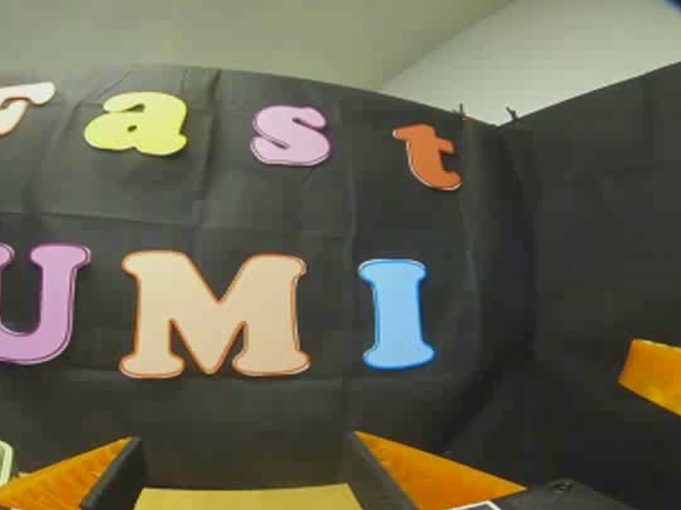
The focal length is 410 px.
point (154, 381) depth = 62.1cm.
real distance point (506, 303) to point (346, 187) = 45.3cm.
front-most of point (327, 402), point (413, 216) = Point (327, 402).
